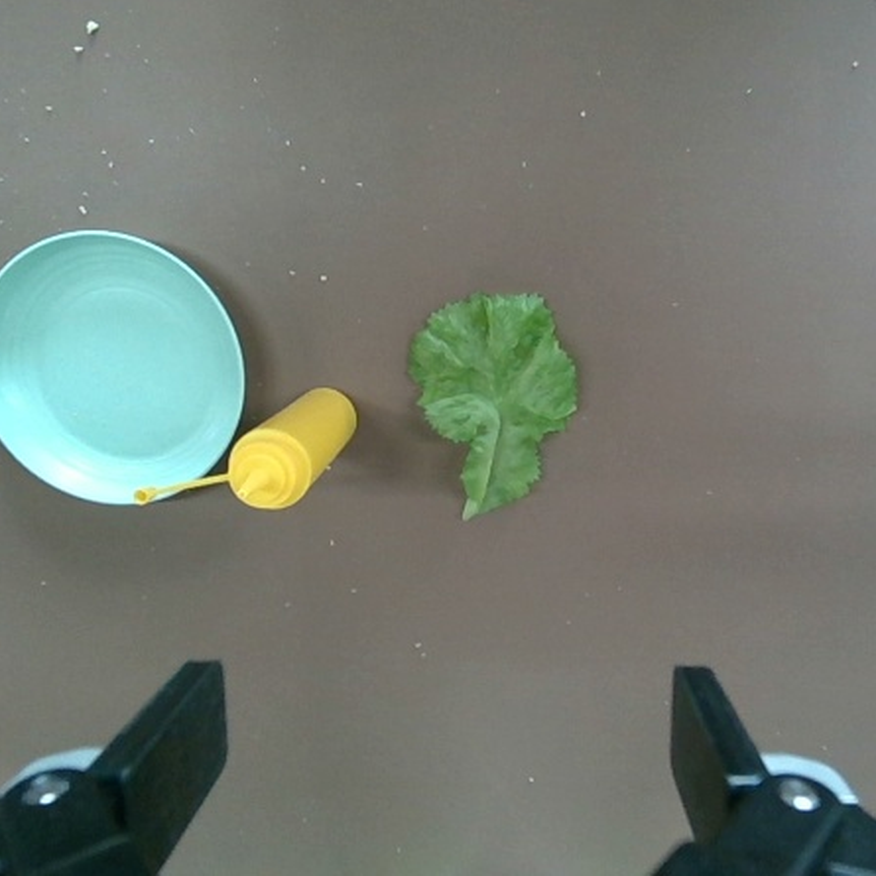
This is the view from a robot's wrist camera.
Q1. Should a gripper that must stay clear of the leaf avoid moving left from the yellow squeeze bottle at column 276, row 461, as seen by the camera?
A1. No

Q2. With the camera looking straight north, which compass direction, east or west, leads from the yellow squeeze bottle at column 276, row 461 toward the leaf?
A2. East

